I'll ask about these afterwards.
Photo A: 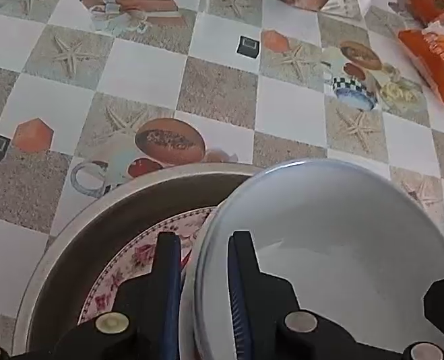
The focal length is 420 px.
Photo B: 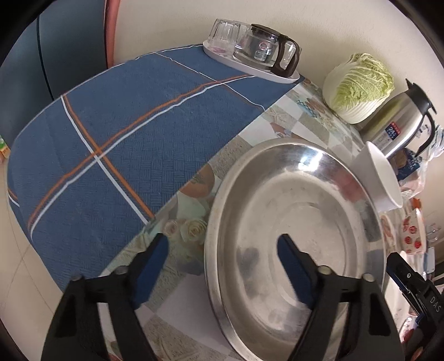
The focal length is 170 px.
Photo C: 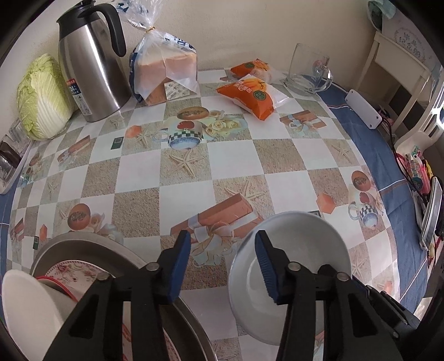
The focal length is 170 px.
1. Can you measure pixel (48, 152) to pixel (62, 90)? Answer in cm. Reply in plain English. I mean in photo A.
Measured point to point, pixel (48, 152) and pixel (62, 90) are 5.8 cm apart.
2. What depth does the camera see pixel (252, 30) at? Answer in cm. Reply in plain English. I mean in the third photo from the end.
The depth of pixel (252, 30) is 39.4 cm.
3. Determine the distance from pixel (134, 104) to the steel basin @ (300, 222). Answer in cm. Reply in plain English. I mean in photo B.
Going straight from pixel (134, 104) to the steel basin @ (300, 222) covers 24.3 cm.
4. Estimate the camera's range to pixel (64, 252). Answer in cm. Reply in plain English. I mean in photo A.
Along the camera's viewing axis, pixel (64, 252) is 20.0 cm out.
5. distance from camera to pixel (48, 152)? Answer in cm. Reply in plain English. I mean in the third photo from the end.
The distance from the camera to pixel (48, 152) is 28.4 cm.
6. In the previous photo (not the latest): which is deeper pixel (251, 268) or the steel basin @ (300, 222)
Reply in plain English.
Between pixel (251, 268) and the steel basin @ (300, 222), the more distant from the lens is the steel basin @ (300, 222).
